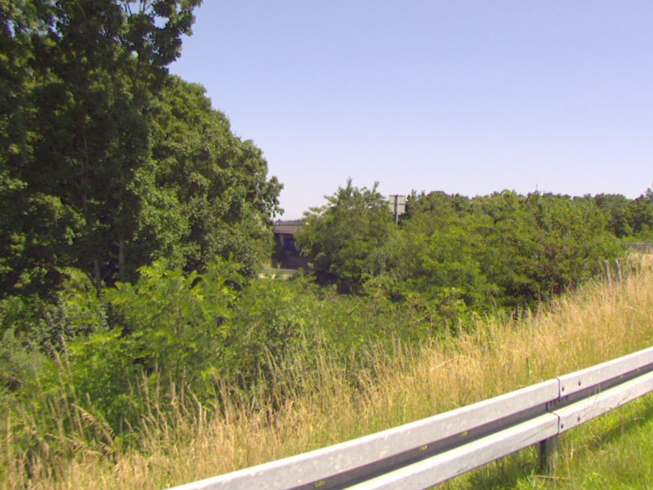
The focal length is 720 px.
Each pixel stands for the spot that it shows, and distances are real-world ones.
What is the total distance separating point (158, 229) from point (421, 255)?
10006 mm

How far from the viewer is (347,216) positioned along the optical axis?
66422mm

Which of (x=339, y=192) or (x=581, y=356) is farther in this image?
(x=339, y=192)

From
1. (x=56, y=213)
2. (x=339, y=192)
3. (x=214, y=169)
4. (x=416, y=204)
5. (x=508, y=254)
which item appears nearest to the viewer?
(x=508, y=254)

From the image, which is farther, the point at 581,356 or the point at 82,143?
the point at 82,143

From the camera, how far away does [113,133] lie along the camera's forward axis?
27.7 metres

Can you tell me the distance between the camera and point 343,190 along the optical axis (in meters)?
64.5

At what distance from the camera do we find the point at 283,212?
5886cm

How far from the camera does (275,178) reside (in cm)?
5708

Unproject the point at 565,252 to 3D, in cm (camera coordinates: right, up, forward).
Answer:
(789, -25, 2398)

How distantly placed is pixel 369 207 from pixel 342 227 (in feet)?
10.4

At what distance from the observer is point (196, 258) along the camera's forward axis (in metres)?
30.6

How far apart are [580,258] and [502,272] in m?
3.18

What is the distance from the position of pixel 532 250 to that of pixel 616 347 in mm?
14933

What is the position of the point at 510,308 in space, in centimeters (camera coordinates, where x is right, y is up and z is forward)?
(573, -191, 2261)

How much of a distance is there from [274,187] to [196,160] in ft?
84.5

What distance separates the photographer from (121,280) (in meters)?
28.1

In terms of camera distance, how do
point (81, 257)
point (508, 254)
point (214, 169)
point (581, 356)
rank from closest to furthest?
point (581, 356) < point (508, 254) < point (81, 257) < point (214, 169)

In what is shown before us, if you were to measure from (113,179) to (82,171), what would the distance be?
205 cm

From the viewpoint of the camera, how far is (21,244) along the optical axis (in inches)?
1428

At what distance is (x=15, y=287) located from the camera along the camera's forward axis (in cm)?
3623

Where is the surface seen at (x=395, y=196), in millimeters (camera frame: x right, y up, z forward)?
(7042, 4818, 74031)

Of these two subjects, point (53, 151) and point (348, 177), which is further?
point (348, 177)
